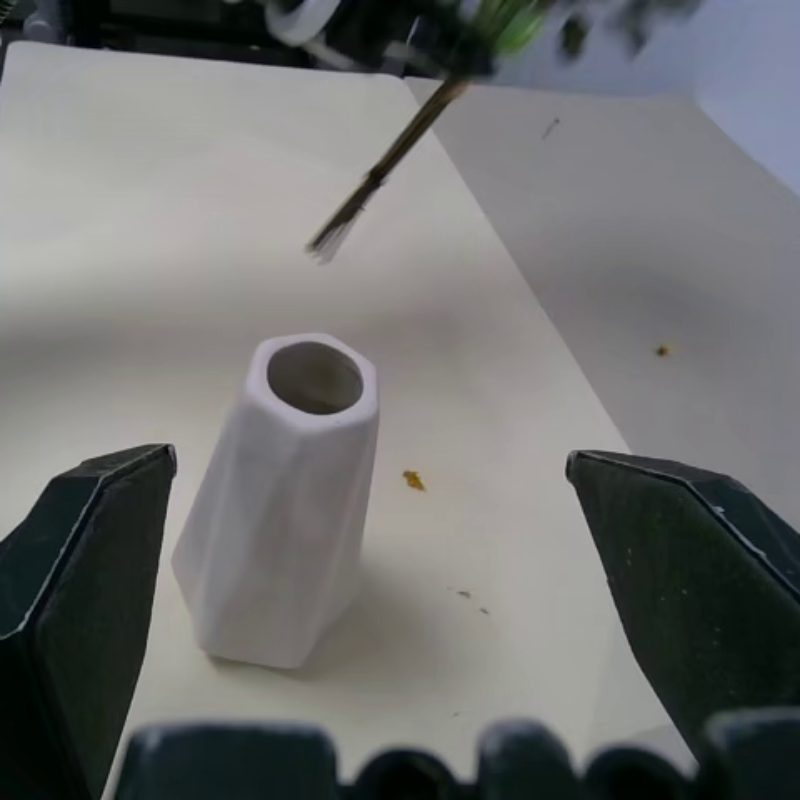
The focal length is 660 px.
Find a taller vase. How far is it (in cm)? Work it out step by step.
Pixel: (265, 559)
Edge pixels: (208, 469), (363, 532)
Apparent size = sqrt((363 - 208)^2 + (532 - 469)^2) = 167 px
Actual size ≈ 6.1 cm
Depth = focal length * actual size / apparent size = 660 * 6.1 / 167 = 24.1 cm
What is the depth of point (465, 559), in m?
0.34
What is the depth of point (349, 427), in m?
0.19
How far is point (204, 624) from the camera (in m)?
0.27
